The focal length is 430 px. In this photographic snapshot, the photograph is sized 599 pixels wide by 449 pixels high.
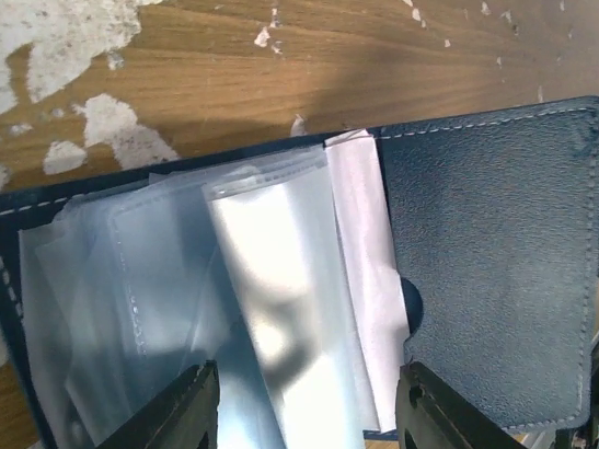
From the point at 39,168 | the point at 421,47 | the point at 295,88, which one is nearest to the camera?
the point at 39,168

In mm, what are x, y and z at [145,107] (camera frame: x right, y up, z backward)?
(-33, 25, -93)

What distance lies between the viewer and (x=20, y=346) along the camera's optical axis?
3.12 inches

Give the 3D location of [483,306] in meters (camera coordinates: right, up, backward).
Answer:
(0.049, -0.022, -0.112)

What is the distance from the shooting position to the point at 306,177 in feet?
0.305

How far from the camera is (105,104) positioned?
0.288ft

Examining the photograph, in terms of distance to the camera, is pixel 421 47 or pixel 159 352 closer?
pixel 159 352

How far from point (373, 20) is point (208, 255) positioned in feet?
0.332

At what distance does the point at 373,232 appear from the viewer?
10.9 cm

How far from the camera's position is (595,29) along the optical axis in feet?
1.008

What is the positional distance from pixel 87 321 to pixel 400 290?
7.6 cm

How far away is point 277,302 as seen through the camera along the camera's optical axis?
9.2 cm

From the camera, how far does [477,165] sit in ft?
0.340

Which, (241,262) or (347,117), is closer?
(241,262)

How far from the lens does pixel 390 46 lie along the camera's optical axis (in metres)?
0.149

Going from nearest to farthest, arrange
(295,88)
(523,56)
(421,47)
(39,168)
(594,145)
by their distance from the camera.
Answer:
(39,168) < (594,145) < (295,88) < (421,47) < (523,56)

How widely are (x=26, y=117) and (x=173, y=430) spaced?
2.42 inches

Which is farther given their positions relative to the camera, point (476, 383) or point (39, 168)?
point (476, 383)

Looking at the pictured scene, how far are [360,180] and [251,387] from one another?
0.181ft

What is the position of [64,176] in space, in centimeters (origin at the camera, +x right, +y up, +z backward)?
(-4.6, 0.9, -8.3)

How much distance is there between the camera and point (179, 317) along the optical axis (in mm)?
87

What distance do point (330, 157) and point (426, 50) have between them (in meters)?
0.090

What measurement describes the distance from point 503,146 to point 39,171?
0.100 metres
